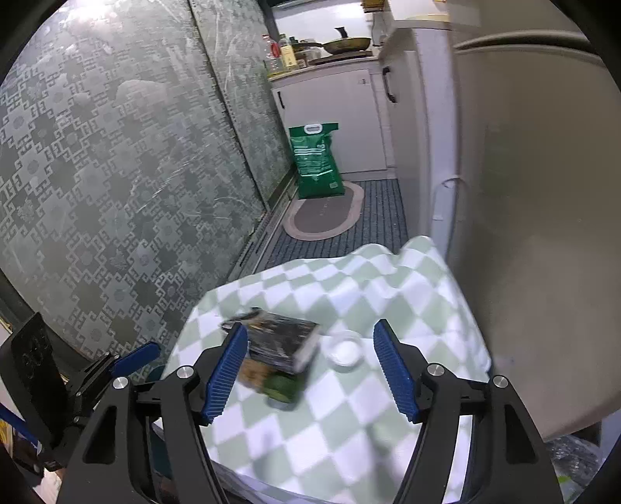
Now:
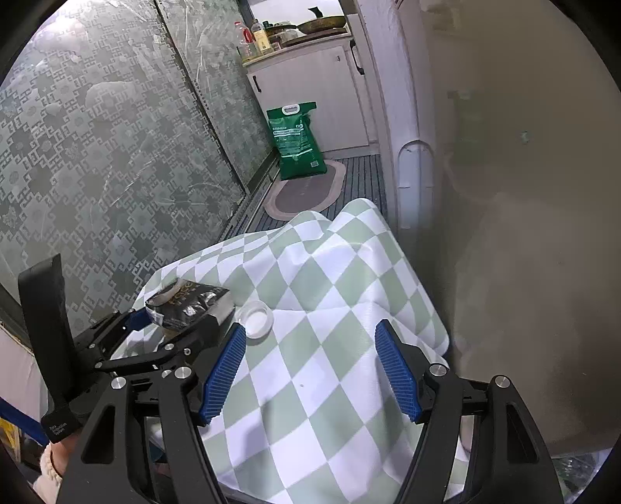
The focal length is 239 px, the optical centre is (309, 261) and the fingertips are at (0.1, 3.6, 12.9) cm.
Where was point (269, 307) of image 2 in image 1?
[360, 337]
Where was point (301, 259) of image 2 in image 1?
[388, 293]
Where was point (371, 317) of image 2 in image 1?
[455, 344]
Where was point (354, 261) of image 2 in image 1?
[434, 296]
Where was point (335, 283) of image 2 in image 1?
[420, 315]
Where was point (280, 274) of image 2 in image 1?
[369, 306]
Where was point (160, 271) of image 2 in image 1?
[214, 292]
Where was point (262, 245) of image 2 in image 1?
[337, 276]
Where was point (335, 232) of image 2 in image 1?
[414, 269]
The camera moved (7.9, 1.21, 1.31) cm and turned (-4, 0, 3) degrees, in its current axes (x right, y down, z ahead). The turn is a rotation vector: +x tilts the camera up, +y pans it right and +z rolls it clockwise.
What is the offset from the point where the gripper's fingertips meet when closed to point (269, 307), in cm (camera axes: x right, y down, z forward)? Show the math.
Same point in image 1: (360, 337)
Lens distortion: small
With the camera's turn undone = (360, 337) rotated by (4, 0, -3) degrees = (362, 316)
Disparity in x = 362 - 269 = 93 px
Pixels from centre = 362 - 309 = 53 px
Depth = (focal length * move right - pixels from centre * move ahead) / disparity = (239 * 7.9 - 53 * 1.31) / 93 = (1888.1 - 69.43) / 93 = 1818.67 / 93 = 19.6 cm
Right of the camera = (x - centre x) * depth / focal length = (269 - 309) * 19.6 / 239 = -3.3 cm
Down from the camera = (y - centre y) * depth / focal length = (307 - 261) * 19.6 / 239 = 3.8 cm
From the fingertips = (right, down, depth) - fingertips = (-3.3, 3.8, 19.6) - (0.1, 3.6, 12.9) = (-3.4, 0.2, 6.7) cm
Between the fingers? no
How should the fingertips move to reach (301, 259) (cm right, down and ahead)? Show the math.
Same point in image 1: (388, 293)
Lens distortion: small
With the camera's turn undone = (388, 293) rotated by (4, 0, -3) degrees = (389, 272)
Disparity in x = 389 - 301 = 88 px
Pixels from centre = 389 - 309 = 80 px
Depth = (focal length * move right - pixels from centre * move ahead) / disparity = (239 * 7.9 - 80 * 1.31) / 88 = (1888.1 - 104.8) / 88 = 1783.3 / 88 = 20.3 cm
Right of the camera = (x - centre x) * depth / focal length = (301 - 309) * 20.3 / 239 = -0.7 cm
Down from the camera = (y - centre y) * depth / focal length = (259 - 261) * 20.3 / 239 = -0.2 cm
From the fingertips = (right, down, depth) - fingertips = (-0.7, -0.2, 20.3) - (0.1, 3.6, 12.9) = (-0.8, -3.8, 7.4) cm
Between the fingers? no
